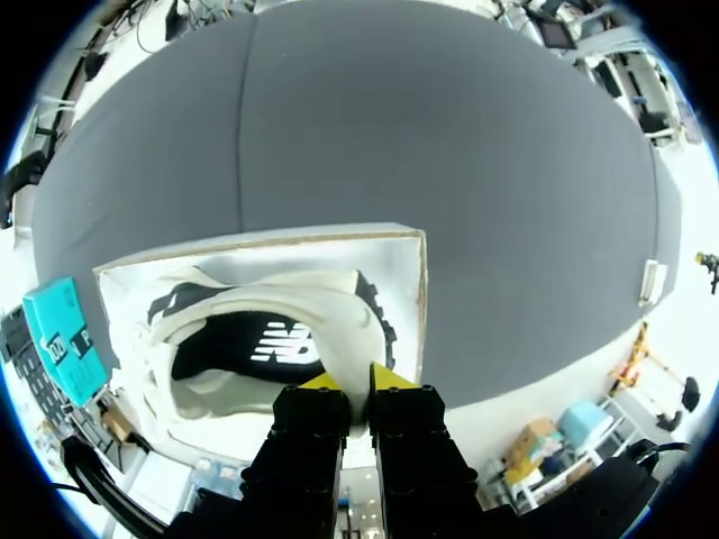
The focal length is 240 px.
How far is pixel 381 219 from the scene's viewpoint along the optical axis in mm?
254

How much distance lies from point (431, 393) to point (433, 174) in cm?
23.3

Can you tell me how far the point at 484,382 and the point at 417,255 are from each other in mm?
303

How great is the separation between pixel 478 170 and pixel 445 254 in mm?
115

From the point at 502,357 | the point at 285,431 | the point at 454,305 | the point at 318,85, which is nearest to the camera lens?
the point at 285,431

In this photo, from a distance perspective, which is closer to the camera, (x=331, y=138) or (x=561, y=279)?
(x=331, y=138)

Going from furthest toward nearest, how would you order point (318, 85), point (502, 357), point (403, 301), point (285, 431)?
point (502, 357) > point (318, 85) > point (403, 301) > point (285, 431)

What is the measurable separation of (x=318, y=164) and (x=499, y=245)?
24.2 centimetres

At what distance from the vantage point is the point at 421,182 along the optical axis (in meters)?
0.246

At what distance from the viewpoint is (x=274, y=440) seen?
0.062m

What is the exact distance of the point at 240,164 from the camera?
0.745 ft

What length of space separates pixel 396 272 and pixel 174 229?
0.286 meters

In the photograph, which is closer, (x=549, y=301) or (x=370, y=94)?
(x=370, y=94)

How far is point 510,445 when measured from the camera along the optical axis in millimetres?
1674

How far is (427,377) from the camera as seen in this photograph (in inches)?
12.40

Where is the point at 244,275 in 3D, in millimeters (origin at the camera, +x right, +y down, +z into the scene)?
(-85, 0, 160)

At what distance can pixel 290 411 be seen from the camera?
7.6 centimetres

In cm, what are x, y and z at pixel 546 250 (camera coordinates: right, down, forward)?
(28.1, -3.7, 27.7)

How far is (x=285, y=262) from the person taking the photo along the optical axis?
6.31 inches

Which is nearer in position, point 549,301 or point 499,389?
point 549,301

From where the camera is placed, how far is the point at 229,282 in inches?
6.31

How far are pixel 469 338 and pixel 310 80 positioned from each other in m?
0.394

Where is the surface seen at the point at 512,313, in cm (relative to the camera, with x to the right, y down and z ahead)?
(22.6, 5.7, 29.7)
